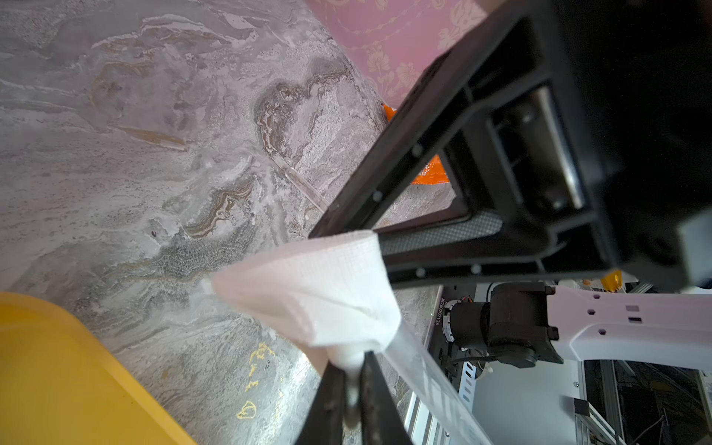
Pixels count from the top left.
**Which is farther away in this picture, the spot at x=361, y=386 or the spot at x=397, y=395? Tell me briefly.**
The spot at x=397, y=395 is the more distant one.

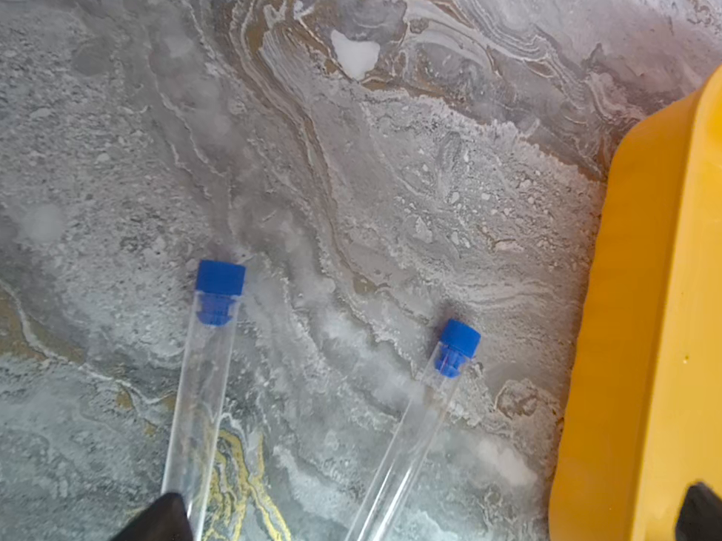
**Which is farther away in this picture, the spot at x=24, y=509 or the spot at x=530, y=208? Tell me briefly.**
The spot at x=530, y=208 is the more distant one.

